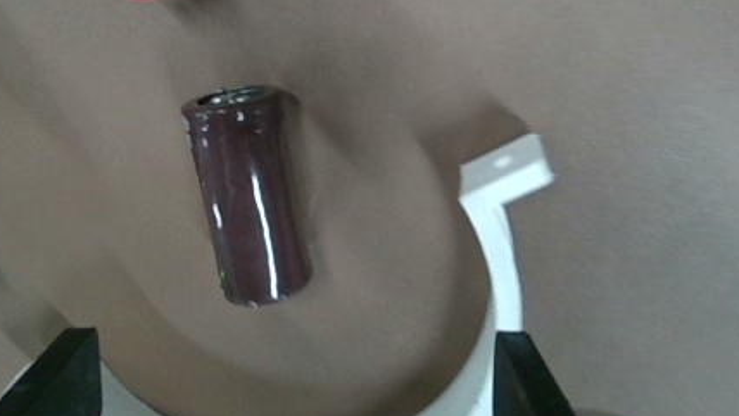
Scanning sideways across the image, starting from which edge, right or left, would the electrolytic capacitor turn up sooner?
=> left
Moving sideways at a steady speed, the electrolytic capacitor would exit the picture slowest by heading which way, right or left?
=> right
